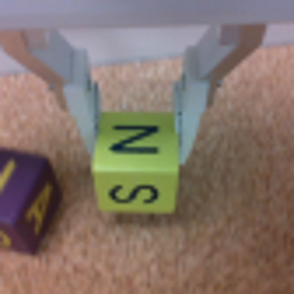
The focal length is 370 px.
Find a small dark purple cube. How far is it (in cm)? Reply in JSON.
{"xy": [22, 190], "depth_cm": 15.3}
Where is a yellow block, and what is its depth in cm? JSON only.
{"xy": [134, 166], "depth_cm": 15.3}
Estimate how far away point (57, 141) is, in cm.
21.2
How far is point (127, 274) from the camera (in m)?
0.17
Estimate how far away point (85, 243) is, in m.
0.17
